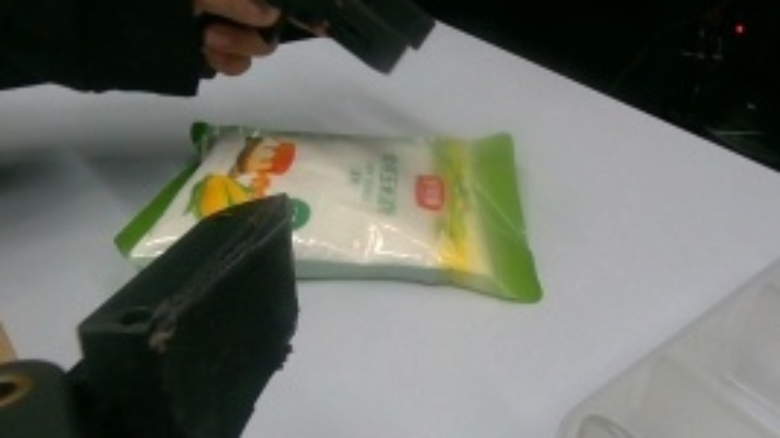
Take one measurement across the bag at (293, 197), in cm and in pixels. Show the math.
Real size ≈ 21.5 cm
Edge pixels: (167, 186), (524, 218)
Size in pixels = √((524 - 167)² + (218 - 186)²) = 358 px
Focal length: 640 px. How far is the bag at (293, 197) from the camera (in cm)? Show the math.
Depth = focal length × real size / size in pixels = 640 × 21.5 / 358 = 38.4 cm
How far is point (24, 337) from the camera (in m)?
0.295
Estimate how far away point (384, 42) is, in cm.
33.0
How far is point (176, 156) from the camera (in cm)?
44.7
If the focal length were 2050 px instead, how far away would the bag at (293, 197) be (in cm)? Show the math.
Depth = focal length × real size / size in pixels = 2050 × 21.5 / 358 = 123.1 cm
